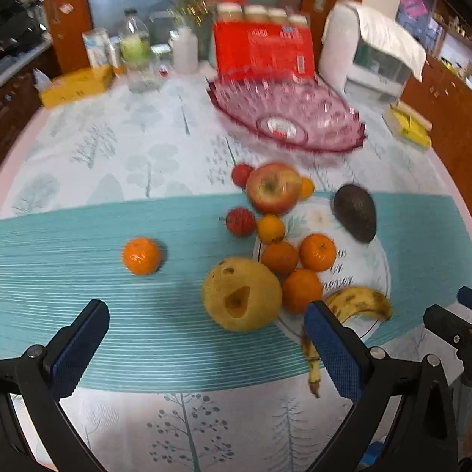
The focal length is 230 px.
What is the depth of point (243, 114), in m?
0.37
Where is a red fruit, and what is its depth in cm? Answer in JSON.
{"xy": [240, 222], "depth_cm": 24.8}
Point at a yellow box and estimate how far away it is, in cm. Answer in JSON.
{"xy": [76, 87], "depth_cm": 41.9}
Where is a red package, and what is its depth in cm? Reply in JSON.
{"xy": [262, 51], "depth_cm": 39.2}
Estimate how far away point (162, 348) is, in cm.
21.1
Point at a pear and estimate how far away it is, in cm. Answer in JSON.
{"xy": [241, 296], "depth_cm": 18.6}
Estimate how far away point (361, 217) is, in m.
0.24
